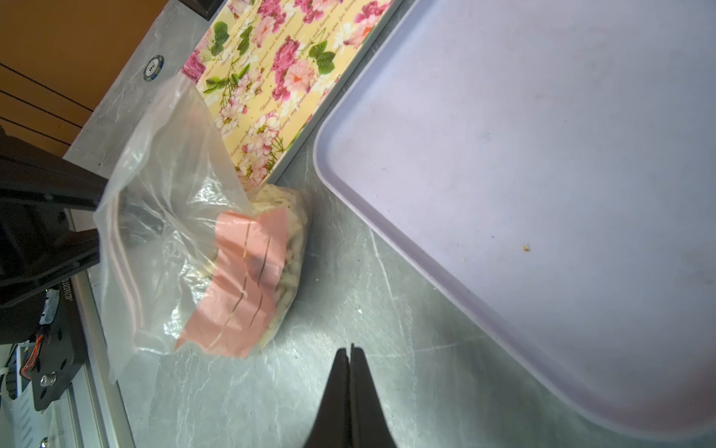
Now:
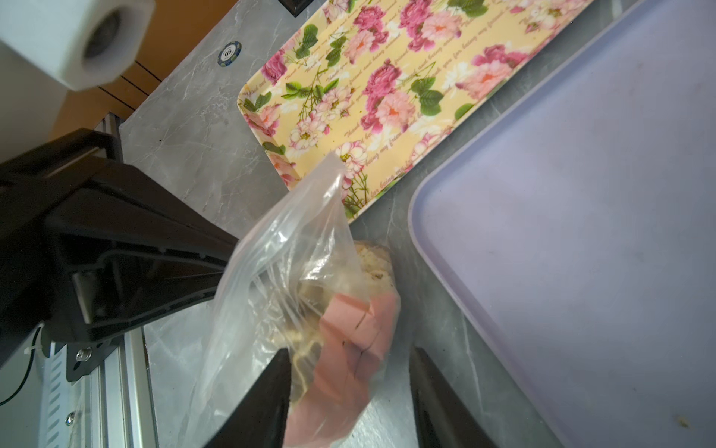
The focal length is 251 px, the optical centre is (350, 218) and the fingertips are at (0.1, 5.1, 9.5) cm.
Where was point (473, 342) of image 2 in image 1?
[379, 246]
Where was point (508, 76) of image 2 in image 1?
[376, 22]
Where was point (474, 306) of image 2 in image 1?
[374, 216]
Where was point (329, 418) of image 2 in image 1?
[235, 314]
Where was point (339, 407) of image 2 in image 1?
[243, 303]
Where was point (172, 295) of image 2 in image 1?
[79, 250]
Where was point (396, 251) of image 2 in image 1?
[314, 194]
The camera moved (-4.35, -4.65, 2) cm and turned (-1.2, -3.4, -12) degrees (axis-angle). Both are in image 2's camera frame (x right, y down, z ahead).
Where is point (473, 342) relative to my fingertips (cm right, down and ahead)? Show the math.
Match in image 1: (379, 246)
Lens distortion: small
With the camera's turn undone = (379, 246) rotated by (1.2, 3.4, 12) degrees = (388, 248)
Parallax in y = 248 - 342 = -94 px
Pixels from centre = 248 - 218 = 30 px
Depth = (focal length * move down - pixels from centre * move ahead) / parallax = (251 * (-4.65) - 30 * 2) / (-94) = (-1167.15 - 60) / (-94) = -1227.15 / (-94) = 13.1 cm
Right of the camera: about 6.5 cm
Down from the camera: about 6.1 cm
From the fingertips = (right, down, depth) - fingertips = (6.5, 6.1, 13.1) - (0.1, 5.1, 9.5) = (6.4, 1.0, 3.6) cm
Between the fingers? no
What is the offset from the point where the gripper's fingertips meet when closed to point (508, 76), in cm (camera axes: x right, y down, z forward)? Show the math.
Match in image 1: (376, 22)
Lens distortion: small
With the camera's turn undone = (376, 22) rotated by (1.2, 3.4, 12) degrees = (434, 22)
Parallax in x = 434 - 508 = -74 px
Pixels from centre = 434 - 350 = 84 px
Depth = (focal length * move right - pixels from centre * move ahead) / parallax = (251 * (-4.35) - 84 * 2) / (-74) = (-1091.85 - 168) / (-74) = -1259.85 / (-74) = 17.0 cm
Right of the camera: about 10.8 cm
Down from the camera: about -9.0 cm
From the fingertips = (right, down, depth) - fingertips = (10.8, -9.0, 17.0) - (0.1, 5.1, 9.5) = (10.7, -14.1, 7.5) cm
Between the fingers? no
